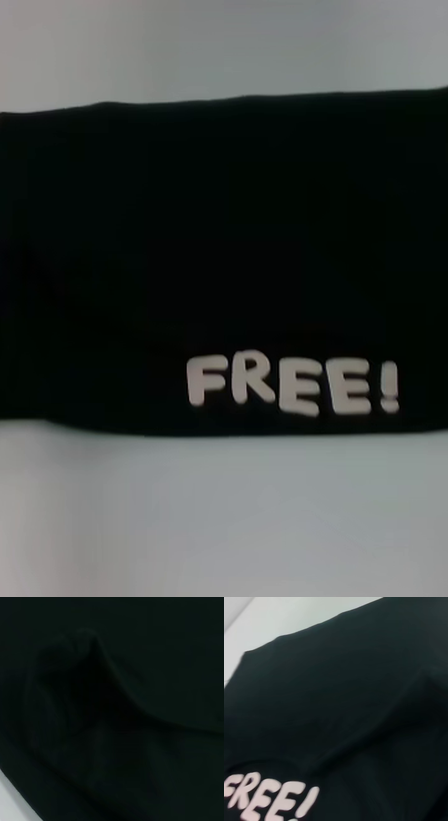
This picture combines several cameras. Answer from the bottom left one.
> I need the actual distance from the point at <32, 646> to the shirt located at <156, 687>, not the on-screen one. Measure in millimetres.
104
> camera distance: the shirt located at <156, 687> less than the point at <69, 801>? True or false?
False.
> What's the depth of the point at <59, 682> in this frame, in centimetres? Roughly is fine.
27
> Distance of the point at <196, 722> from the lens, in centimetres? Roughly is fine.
28
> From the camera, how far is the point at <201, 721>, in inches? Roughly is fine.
11
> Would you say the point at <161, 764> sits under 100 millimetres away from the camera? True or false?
False.
